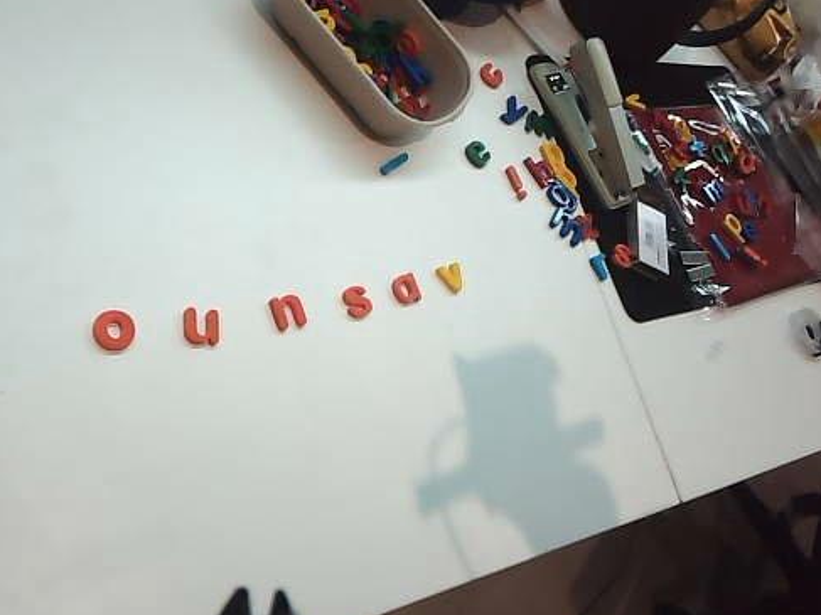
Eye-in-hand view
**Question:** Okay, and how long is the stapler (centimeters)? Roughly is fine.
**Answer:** 13cm

